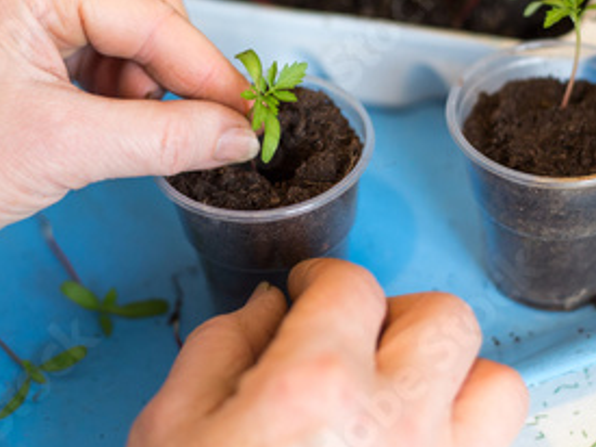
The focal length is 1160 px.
(1) Estimate the camera's range to the transparent plastic cup @ (549, 209). Measure in cm. Number only.
Solution: 33
